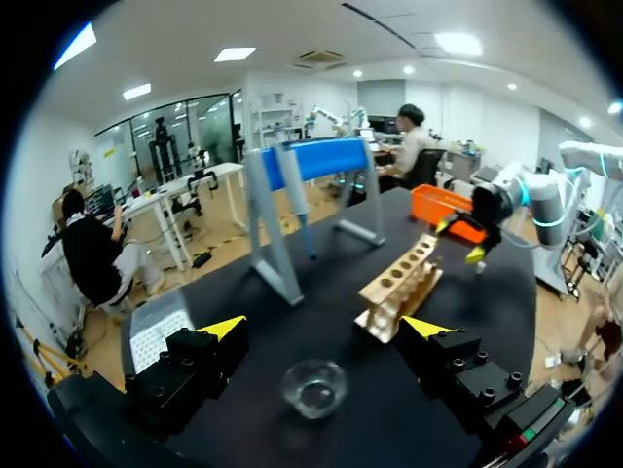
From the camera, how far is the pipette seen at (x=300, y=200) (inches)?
Roughly 12.3 inches from the viewpoint.
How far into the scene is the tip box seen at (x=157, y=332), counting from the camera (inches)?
Approximately 9.0 inches.
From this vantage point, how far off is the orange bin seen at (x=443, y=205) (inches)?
Approximately 22.2 inches.
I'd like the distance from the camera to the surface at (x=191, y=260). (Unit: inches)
Looks like 65.6 inches.
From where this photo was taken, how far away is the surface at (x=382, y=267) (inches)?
It's 18.3 inches away.
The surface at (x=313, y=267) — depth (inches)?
That's 18.5 inches.
